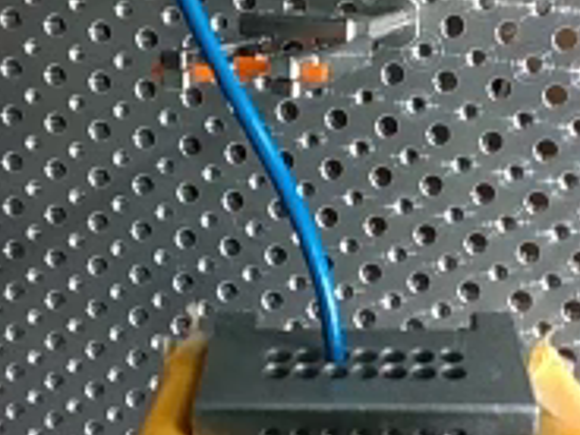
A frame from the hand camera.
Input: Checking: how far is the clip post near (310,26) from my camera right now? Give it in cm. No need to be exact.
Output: 24 cm or so.
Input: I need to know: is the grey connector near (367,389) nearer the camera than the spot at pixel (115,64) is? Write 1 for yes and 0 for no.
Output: 1
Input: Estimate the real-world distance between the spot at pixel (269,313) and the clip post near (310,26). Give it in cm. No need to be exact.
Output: roughly 18 cm
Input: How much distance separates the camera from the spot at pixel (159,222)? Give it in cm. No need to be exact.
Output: About 40 cm from the camera.
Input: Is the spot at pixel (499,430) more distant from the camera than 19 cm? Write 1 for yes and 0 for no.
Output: 0
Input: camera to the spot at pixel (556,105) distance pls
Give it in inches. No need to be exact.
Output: The depth is 13 in.
